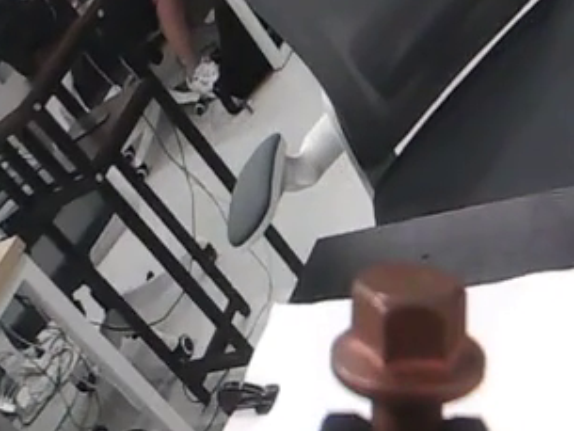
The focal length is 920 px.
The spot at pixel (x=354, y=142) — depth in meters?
About 1.20 meters.
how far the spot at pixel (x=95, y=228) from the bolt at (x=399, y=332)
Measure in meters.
About 1.68 meters.
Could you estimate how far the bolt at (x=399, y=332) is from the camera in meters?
About 0.10 meters.
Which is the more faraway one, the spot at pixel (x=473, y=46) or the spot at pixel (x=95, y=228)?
The spot at pixel (x=95, y=228).
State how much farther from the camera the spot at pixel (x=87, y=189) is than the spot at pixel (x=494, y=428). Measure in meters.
About 1.27 meters.
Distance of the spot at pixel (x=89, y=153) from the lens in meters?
About 1.86 meters.
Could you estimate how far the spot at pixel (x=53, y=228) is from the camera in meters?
About 1.73 meters.
